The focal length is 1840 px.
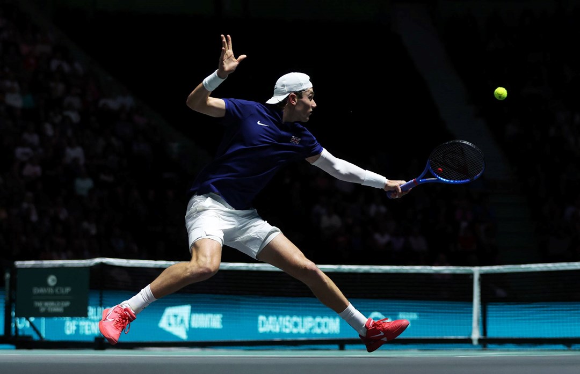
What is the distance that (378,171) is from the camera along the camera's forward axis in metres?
29.2

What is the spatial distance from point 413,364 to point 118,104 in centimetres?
1893

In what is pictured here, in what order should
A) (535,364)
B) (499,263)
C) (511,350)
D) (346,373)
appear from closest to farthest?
(346,373) → (535,364) → (511,350) → (499,263)

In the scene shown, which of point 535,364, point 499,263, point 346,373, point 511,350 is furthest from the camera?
point 499,263

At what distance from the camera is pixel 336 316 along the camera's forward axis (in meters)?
17.9

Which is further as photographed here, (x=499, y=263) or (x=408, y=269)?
(x=499, y=263)

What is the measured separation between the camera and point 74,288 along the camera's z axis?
17219 millimetres

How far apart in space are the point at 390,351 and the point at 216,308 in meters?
2.05

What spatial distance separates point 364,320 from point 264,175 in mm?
1218

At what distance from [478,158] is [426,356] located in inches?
124

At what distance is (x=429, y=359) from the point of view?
45.2ft

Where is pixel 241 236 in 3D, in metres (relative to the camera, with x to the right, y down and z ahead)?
(-0.29, 0.30, 11.01)

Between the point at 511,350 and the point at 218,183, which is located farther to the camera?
the point at 511,350

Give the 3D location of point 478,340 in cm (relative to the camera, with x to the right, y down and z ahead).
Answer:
(181, 147, 1766)

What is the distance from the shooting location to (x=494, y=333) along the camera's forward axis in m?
17.9

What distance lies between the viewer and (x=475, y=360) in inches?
520

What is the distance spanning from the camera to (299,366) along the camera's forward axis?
1166 centimetres

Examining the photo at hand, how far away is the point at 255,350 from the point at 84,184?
9719mm

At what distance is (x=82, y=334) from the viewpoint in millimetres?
17437

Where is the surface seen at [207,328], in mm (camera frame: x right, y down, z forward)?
(-792, 1354, 17562)

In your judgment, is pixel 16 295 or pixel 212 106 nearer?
pixel 212 106

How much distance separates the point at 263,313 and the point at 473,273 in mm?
2106

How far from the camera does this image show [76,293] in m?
17.2
